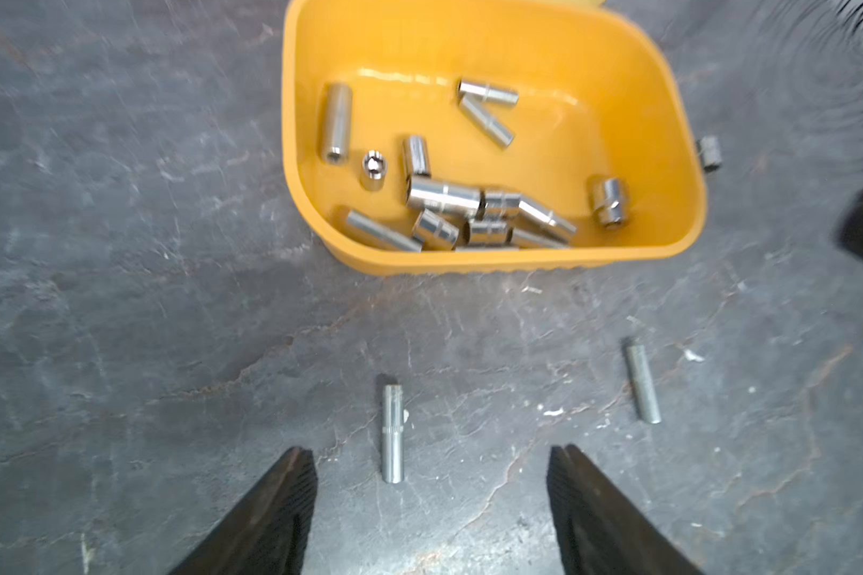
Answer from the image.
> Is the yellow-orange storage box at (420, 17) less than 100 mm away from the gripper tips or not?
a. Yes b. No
b
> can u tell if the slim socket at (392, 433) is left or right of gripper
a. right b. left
b
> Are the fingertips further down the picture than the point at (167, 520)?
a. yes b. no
b
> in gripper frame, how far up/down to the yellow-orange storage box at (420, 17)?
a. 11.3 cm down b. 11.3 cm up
b
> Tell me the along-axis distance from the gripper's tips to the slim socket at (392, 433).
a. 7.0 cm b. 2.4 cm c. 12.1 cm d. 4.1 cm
a
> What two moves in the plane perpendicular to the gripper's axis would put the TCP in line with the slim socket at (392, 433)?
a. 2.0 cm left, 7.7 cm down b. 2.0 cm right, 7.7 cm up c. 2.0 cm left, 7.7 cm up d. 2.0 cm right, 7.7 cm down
a
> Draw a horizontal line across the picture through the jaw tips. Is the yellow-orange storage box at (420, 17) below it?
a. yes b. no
b
